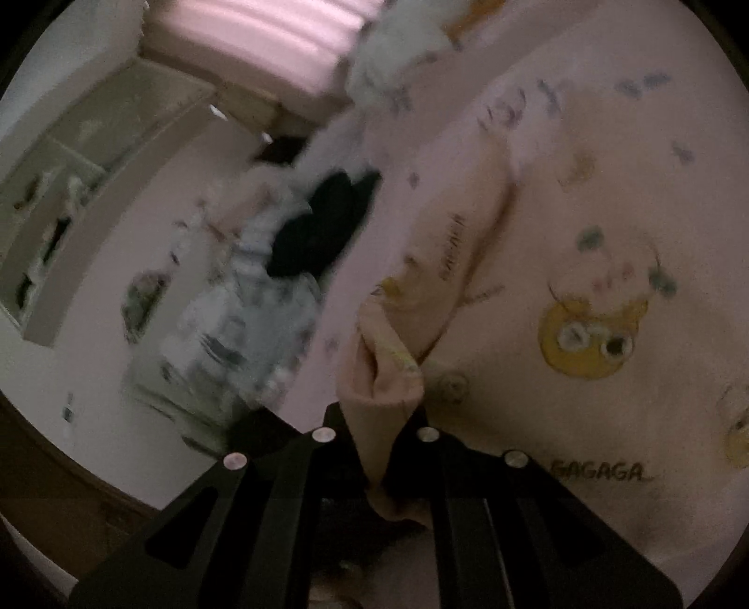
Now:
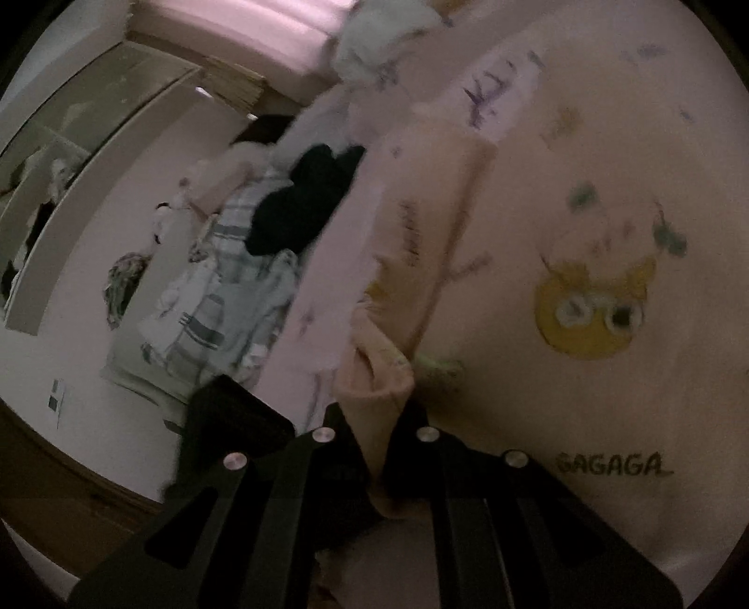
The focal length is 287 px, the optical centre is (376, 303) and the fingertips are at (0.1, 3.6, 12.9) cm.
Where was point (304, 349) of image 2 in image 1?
[328, 374]
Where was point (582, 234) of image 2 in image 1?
[587, 271]
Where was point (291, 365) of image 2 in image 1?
[316, 389]
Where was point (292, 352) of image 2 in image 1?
[316, 377]
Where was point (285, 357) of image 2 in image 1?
[310, 381]
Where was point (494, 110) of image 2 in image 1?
[507, 143]
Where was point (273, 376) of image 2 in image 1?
[297, 399]
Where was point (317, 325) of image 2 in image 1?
[340, 352]
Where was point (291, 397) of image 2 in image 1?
[314, 417]
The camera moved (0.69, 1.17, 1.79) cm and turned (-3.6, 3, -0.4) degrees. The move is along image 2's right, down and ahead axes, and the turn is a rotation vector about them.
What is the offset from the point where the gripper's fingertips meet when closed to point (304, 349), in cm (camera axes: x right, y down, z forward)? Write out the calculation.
Match in image 1: (328, 374)
Lens distortion: small
Corrected for the turn = (328, 374) rotated by (3.6, -3, 0.4) degrees = (313, 355)
Shift in x = 313 − 304 = 9 px, too small to triangulate
Depth by eye ≈ 31.1 cm
Right of the camera ≈ -8.0 cm
Down from the camera ≈ 5.2 cm
From the fingertips = (right, down, depth) − fingertips = (-8.0, 5.2, 31.1) − (0.1, 3.6, 12.9) = (-8.1, 1.6, 18.2) cm
Between the fingers? no
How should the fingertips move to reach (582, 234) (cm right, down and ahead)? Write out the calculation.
Match in image 1: (587, 271)
Lens distortion: too large to triangulate
Depth by eye ≈ 8.3 cm
Right of the camera ≈ 7.6 cm
Down from the camera ≈ -2.5 cm
From the fingertips = (right, down, depth) − fingertips = (7.6, -2.5, 8.3) − (0.1, 3.6, 12.9) = (7.5, -6.1, -4.6) cm
Between the fingers? no
